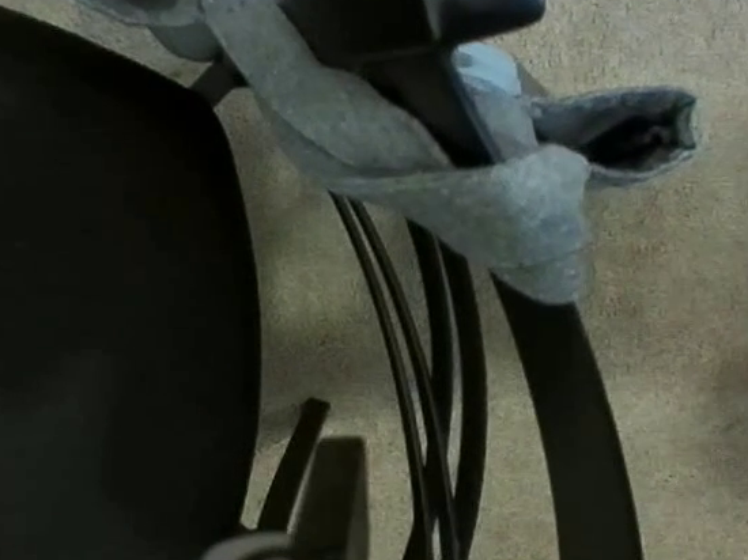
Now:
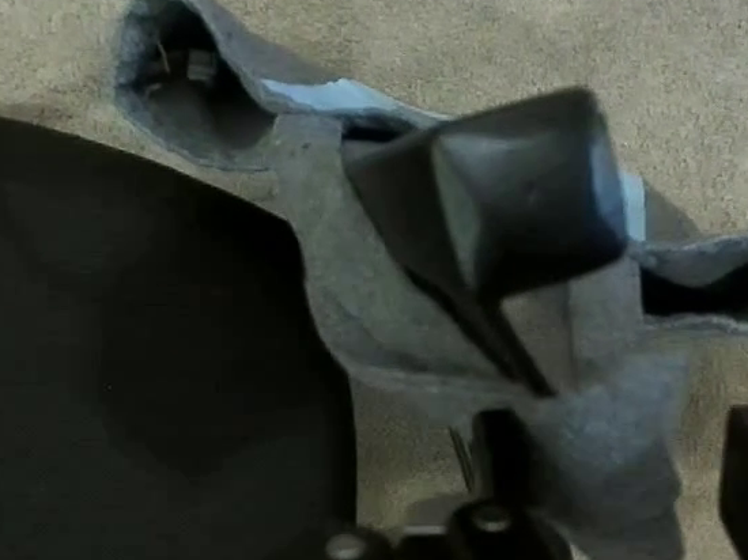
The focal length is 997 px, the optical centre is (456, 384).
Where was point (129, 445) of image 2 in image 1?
[45, 302]
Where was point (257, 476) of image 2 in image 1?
[170, 332]
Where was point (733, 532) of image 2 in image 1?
moved
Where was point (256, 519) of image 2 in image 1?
[170, 373]
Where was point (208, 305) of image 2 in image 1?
[119, 167]
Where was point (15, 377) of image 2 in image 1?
out of view
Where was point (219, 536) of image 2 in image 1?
[135, 389]
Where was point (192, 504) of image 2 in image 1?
[107, 360]
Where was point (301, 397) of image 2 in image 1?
[210, 257]
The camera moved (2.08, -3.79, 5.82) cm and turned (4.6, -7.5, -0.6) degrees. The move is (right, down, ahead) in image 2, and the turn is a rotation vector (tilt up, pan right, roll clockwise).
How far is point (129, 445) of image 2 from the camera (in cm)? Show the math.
In image 1: (45, 302)
Lens distortion: small
Corrected for the turn = (45, 302) rotated by (-4.6, 7.5, 0.6) degrees = (192, 381)
Disparity in y = 381 - 445 = -64 px
Pixels from centre = 381 - 384 = -3 px
Depth = (focal length * move down - pixels from centre * move ahead) / disparity = (997 * (-3.79) - (-3) * 5.82) / (-64) = (-3778.63 - (-17.46)) / (-64) = -3761.17 / (-64) = 58.8 cm
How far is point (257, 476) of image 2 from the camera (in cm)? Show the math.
In image 1: (170, 332)
Lens distortion: small
Corrected for the turn = (170, 332) rotated by (-4.6, 7.5, 0.6) degrees = (307, 410)
Disparity in y = 410 - 476 = -66 px
Pixels from centre = 410 - 384 = 26 px
Depth = (focal length * move down - pixels from centre * move ahead) / disparity = (997 * (-3.79) - 26 * 5.82) / (-66) = (-3778.63 - 151.32) / (-66) = -3929.95 / (-66) = 59.5 cm
